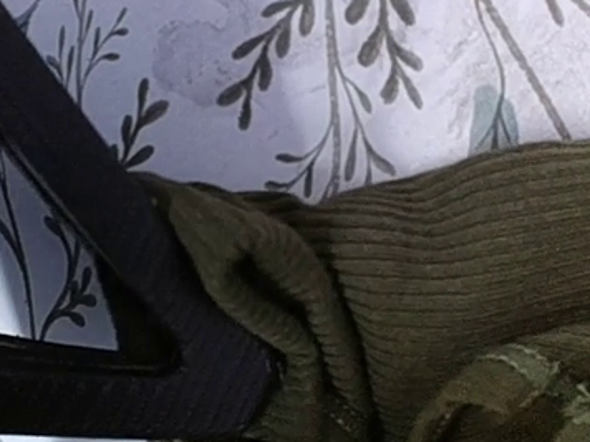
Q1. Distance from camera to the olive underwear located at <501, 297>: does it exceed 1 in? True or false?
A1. true

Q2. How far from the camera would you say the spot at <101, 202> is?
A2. 2.7 in

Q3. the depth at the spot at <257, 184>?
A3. 3.8 in

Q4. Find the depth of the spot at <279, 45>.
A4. 3.6 in

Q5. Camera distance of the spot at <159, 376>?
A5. 3.0 in

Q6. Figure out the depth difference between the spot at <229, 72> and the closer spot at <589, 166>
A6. 1.1 in

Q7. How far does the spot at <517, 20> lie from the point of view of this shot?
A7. 3.1 in

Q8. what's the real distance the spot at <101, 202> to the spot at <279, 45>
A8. 1.7 in

